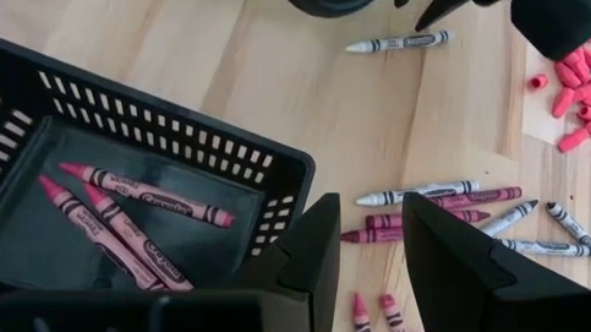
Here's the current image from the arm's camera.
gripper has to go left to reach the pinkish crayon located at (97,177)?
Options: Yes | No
Yes
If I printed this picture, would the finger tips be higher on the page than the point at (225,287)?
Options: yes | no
yes
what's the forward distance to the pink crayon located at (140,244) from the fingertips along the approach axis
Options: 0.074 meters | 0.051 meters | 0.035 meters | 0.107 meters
0.074 meters
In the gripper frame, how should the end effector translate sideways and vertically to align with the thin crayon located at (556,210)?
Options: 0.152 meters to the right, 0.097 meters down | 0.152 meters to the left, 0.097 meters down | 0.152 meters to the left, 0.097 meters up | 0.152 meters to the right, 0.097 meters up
0.152 meters to the right, 0.097 meters down
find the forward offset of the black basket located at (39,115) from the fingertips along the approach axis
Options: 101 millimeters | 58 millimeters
101 millimeters
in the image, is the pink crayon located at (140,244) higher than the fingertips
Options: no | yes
no
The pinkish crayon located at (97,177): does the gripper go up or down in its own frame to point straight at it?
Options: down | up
down
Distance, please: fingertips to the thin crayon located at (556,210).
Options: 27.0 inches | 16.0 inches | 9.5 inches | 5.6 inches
9.5 inches
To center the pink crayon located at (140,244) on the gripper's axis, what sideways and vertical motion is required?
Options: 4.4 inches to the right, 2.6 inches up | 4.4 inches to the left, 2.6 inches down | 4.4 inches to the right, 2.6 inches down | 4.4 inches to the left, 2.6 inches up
4.4 inches to the left, 2.6 inches down
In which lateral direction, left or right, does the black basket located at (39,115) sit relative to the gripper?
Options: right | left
left
